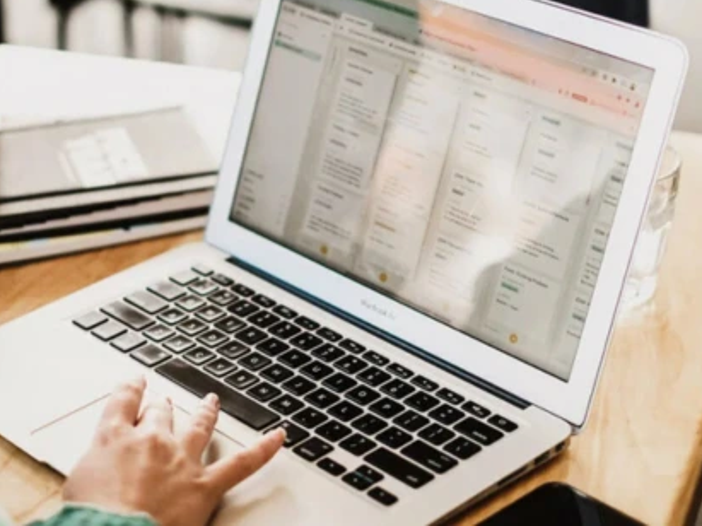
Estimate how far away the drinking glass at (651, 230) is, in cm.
98.4
